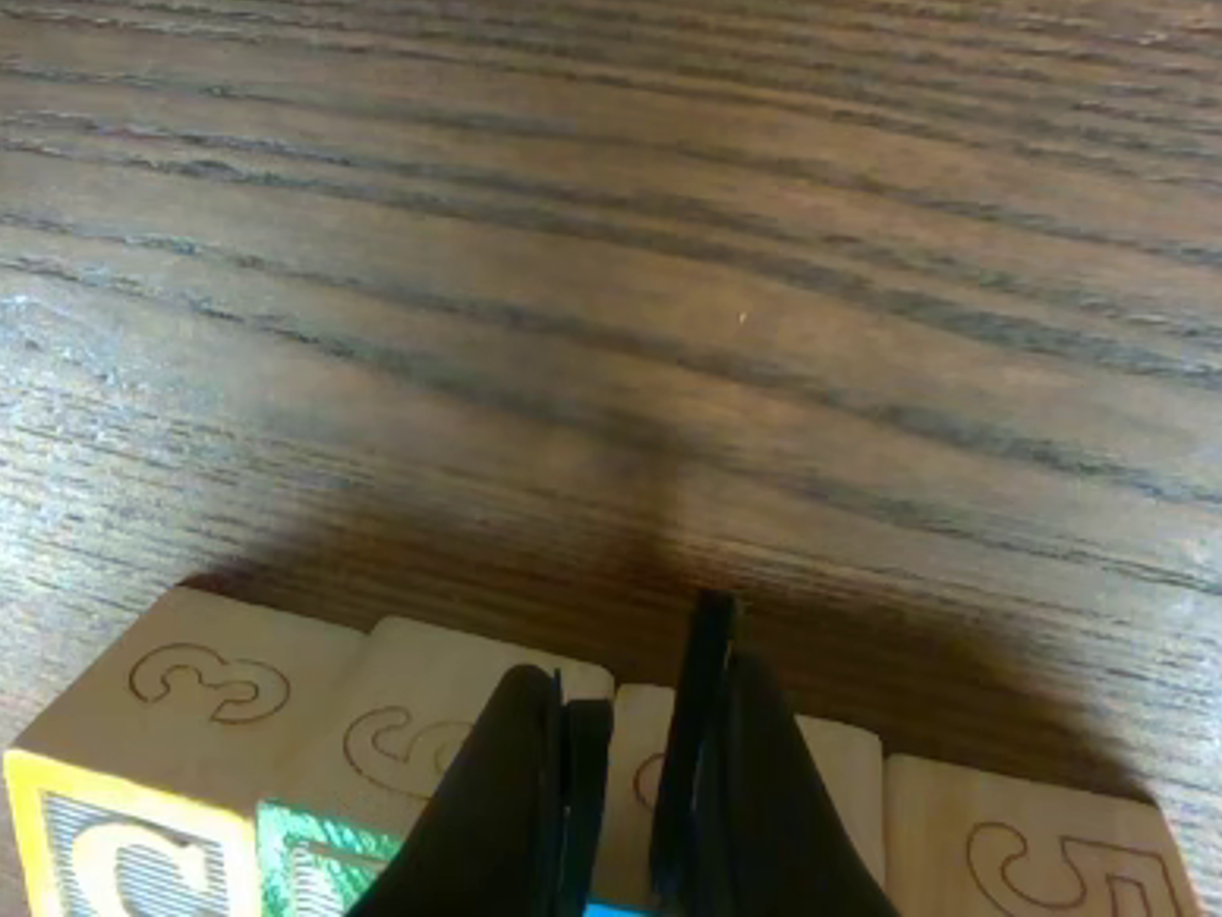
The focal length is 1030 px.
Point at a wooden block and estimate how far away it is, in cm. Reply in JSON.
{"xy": [1012, 849], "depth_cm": 10.2}
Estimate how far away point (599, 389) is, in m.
0.107
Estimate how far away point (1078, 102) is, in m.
0.086
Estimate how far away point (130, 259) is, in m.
0.115
